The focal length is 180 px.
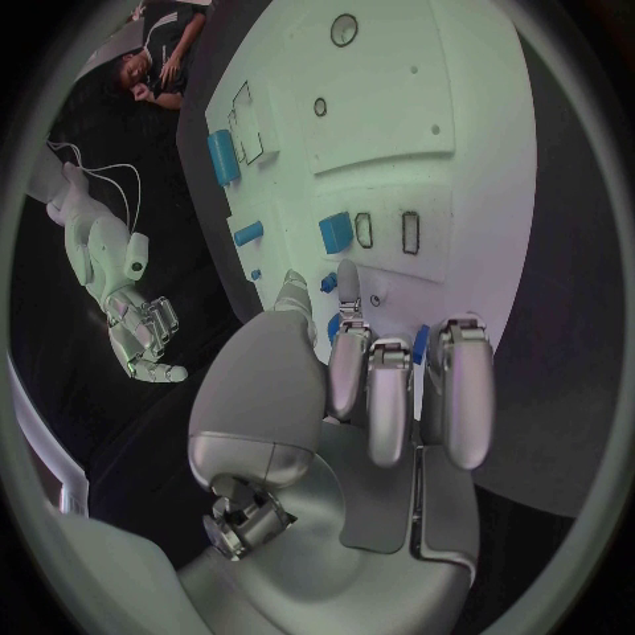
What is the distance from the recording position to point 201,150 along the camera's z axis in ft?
0.889

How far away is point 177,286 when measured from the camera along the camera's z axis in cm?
86.8

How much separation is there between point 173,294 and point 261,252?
3.248 feet

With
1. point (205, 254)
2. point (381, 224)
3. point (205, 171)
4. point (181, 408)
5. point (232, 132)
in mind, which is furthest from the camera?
point (205, 254)

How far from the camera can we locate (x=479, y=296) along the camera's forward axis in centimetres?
9.9

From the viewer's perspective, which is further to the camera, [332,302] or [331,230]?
[332,302]

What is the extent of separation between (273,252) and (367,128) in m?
0.176

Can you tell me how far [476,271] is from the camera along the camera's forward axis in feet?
0.308

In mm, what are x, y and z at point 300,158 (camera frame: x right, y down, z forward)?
(-19, -120, 143)

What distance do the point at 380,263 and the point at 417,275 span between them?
31 mm

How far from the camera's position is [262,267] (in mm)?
277

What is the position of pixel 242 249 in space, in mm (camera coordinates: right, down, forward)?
(-139, -98, 294)

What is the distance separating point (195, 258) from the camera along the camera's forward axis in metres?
0.903

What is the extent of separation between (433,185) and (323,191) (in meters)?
0.093

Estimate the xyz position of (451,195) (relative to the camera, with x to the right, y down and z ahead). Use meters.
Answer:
(0.081, -0.061, 0.084)

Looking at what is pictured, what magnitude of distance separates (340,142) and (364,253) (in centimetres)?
7.4

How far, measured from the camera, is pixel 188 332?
3.193ft

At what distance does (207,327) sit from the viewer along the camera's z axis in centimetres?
105.3

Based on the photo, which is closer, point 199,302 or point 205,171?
point 205,171

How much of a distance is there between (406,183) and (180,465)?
0.932 metres

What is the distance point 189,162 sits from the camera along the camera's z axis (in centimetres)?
34.2

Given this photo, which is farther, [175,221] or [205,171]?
[175,221]

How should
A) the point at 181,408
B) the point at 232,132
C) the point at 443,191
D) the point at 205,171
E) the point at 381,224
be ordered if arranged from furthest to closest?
the point at 181,408
the point at 205,171
the point at 232,132
the point at 381,224
the point at 443,191
